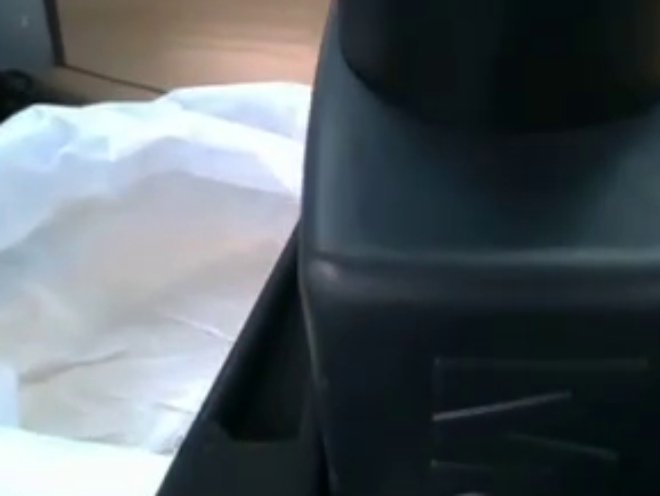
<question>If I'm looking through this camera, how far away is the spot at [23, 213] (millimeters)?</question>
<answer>408 millimeters</answer>
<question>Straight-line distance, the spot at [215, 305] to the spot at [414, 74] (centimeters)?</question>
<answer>40 centimeters</answer>
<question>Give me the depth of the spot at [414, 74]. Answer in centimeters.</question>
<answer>6 centimeters</answer>
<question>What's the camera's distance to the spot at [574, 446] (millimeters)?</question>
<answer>64 millimeters</answer>
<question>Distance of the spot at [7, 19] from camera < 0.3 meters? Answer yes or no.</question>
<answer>No</answer>
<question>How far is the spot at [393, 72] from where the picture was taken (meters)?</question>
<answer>0.06 meters</answer>
